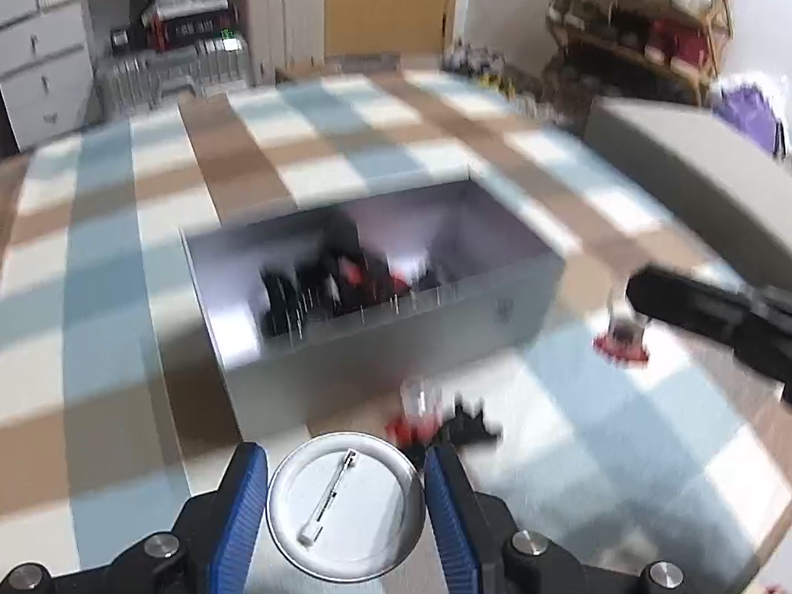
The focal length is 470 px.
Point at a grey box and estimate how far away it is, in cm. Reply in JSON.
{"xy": [456, 320], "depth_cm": 21.5}
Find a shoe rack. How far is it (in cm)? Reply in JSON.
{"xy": [566, 35], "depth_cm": 136.4}
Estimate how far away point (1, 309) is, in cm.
28.1
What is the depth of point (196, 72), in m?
1.177
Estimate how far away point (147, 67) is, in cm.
110.2
